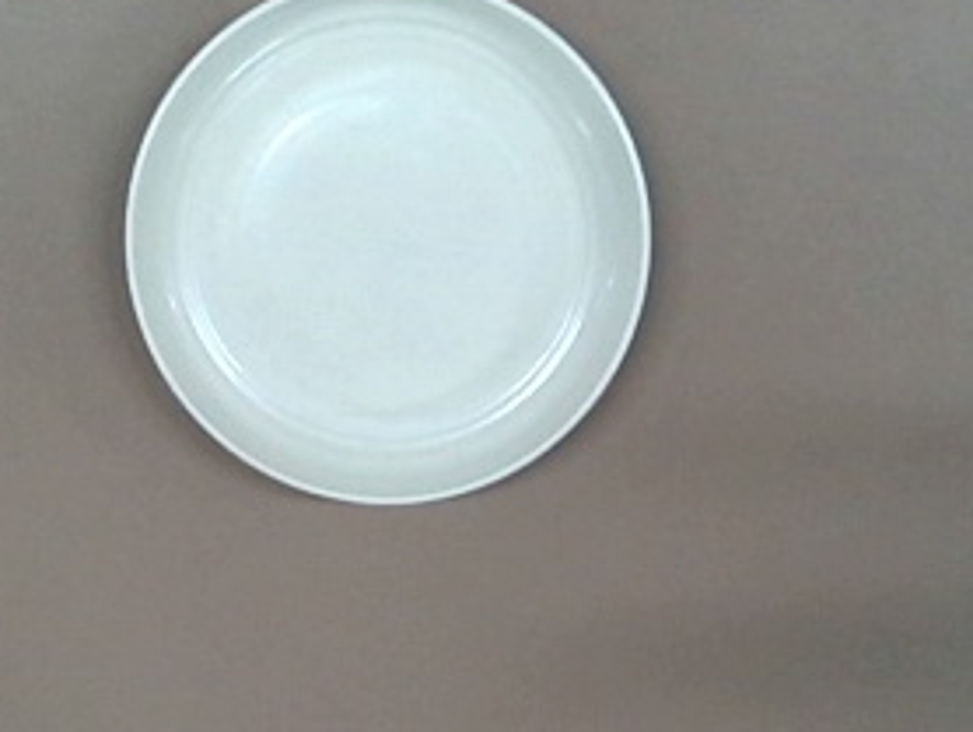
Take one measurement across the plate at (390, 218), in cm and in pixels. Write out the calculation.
Physical size ≈ 19.7 cm
Edge pixels: (127, 238), (649, 238)
Size in pixels = 649 - 127 = 522 px
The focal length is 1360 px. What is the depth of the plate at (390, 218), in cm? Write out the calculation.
Distance from the camera = focal length * physical size / size in pixels = 1360 * 19.7 / 522 = 51.3 cm
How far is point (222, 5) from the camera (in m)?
0.508
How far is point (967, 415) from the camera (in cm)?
55.6
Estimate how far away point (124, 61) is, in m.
0.514
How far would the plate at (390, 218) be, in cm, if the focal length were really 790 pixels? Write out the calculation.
Distance from the camera = focal length * physical size / size in pixels = 790 * 19.7 / 522 = 29.8 cm
